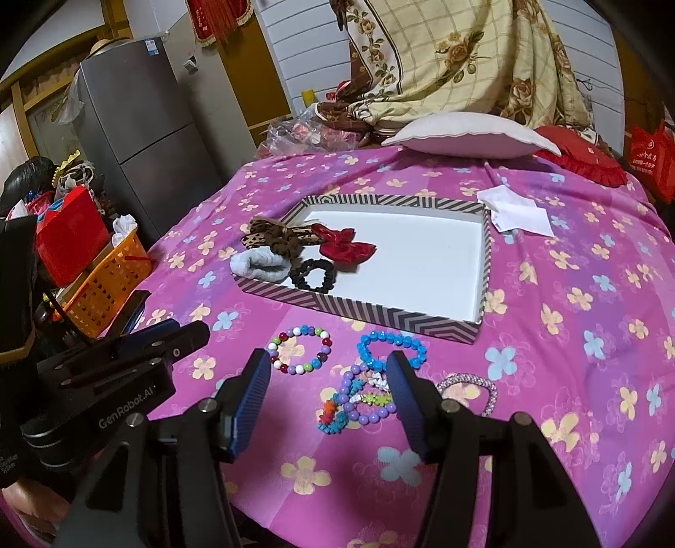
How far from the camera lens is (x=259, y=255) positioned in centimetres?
33.7

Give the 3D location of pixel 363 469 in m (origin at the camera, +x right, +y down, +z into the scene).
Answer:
(0.032, 0.152, 0.176)

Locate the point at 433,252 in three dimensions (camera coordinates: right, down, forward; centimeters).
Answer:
(14.9, -5.0, 33.1)

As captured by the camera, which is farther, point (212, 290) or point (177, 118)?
point (177, 118)

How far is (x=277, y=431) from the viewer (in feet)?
0.721

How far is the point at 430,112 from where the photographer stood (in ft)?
2.296

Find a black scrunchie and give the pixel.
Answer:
(313, 274)

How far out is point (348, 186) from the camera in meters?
0.557

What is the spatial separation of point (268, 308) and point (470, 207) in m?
0.335

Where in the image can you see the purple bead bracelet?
(359, 398)

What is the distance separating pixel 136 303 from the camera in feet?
1.467

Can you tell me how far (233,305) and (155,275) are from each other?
1.011 ft

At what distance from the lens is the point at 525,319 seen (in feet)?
0.710

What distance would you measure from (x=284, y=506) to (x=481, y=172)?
0.677 meters

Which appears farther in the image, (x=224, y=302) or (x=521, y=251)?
(x=224, y=302)

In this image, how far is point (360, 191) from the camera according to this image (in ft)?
1.697

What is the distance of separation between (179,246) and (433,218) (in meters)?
0.605

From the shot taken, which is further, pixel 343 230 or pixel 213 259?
pixel 213 259

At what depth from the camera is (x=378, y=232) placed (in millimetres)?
394
